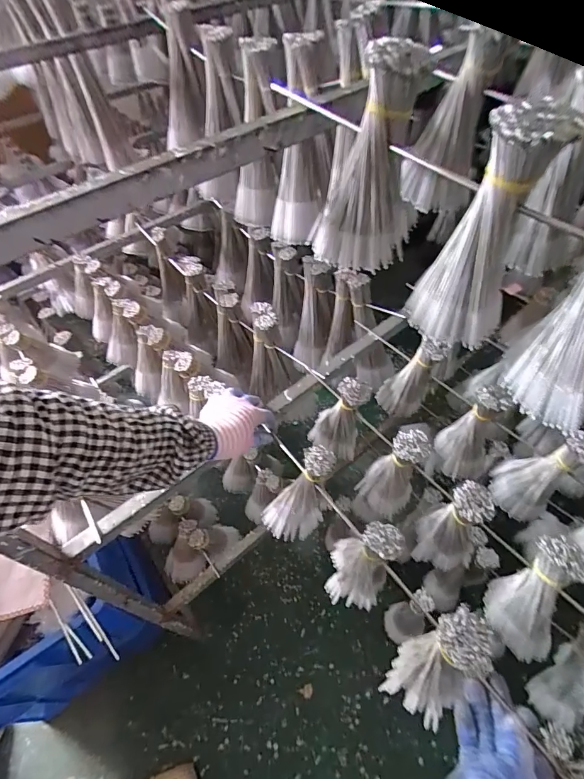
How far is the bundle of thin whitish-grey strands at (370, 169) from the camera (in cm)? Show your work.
Endpoints: (416, 43), (352, 271)
Real size ~ 20.4 cm
Size in the image = sqrt((416 - 352)**2 + (271 - 43)**2) = 237 px
Focal length ~ 390 px
Distance = focal length * real size / size in the image = 390 * 20.4 / 237 = 33.6 cm
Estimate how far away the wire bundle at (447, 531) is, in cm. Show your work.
Endpoints: (480, 484), (434, 566)
Real size ~ 13.4 cm
Size in the image = sqrt((480 - 434)**2 + (566 - 484)**2) = 94 px
Distance = focal length * real size / size in the image = 390 * 13.4 / 94 = 55.6 cm
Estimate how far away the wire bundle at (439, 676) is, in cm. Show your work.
Endpoints: (484, 617), (403, 705)
Real size ~ 13.6 cm
Size in the image = sqrt((484 - 403)**2 + (705 - 617)**2) = 120 px
Distance = focal length * real size / size in the image = 390 * 13.6 / 120 = 44.2 cm
